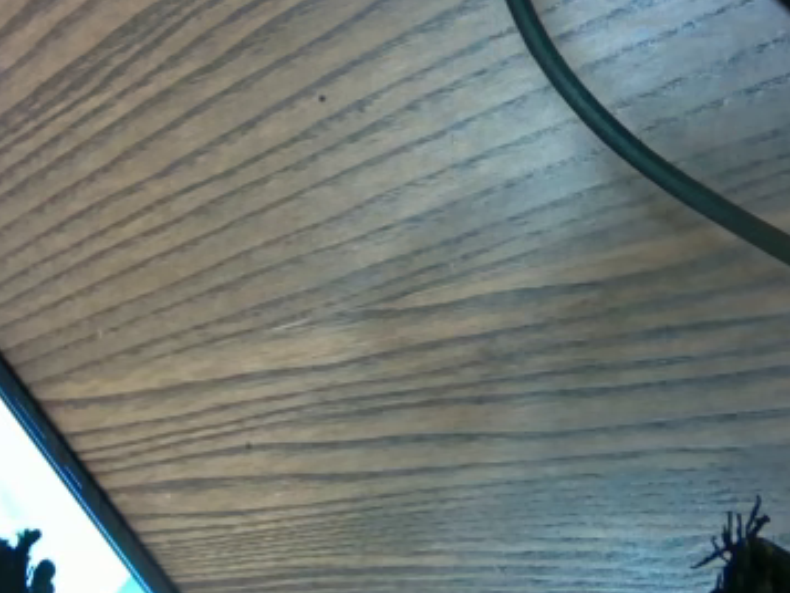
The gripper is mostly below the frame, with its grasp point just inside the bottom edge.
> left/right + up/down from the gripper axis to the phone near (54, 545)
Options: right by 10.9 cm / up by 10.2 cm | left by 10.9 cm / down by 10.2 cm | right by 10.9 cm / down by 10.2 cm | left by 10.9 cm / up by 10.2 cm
left by 10.9 cm / down by 10.2 cm
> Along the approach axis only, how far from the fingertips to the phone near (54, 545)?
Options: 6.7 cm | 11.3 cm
11.3 cm
